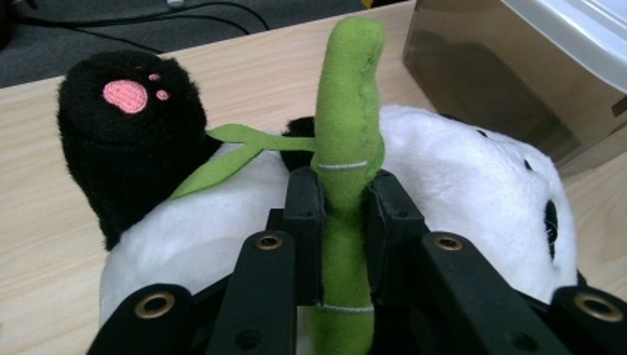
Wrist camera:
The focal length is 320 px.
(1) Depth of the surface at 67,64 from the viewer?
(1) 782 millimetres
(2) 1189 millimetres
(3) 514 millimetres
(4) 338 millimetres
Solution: (2)
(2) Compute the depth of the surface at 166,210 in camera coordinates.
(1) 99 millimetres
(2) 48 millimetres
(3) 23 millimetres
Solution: (1)
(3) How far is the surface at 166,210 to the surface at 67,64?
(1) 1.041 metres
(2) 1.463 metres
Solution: (2)
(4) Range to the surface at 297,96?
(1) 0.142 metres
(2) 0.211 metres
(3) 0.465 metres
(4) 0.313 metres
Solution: (4)
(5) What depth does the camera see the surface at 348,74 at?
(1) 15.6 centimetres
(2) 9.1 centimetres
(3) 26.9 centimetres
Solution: (2)
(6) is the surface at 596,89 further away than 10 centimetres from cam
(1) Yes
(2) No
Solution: (1)
